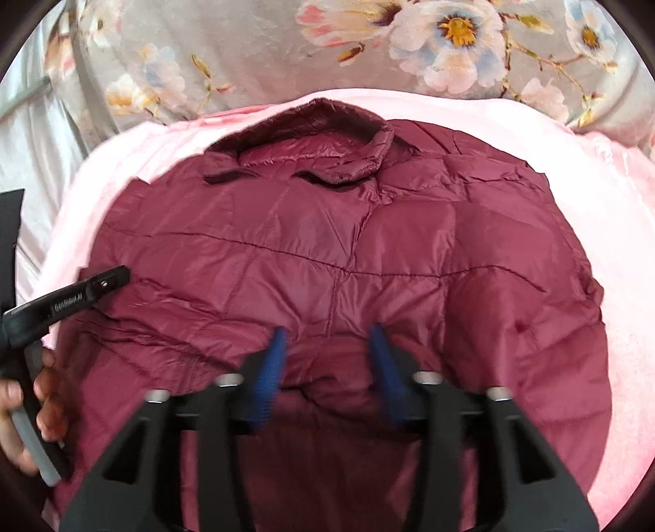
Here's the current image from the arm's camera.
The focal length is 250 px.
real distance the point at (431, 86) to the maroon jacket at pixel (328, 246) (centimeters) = 41.4
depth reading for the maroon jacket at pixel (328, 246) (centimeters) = 15.7
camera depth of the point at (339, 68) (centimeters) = 34.3
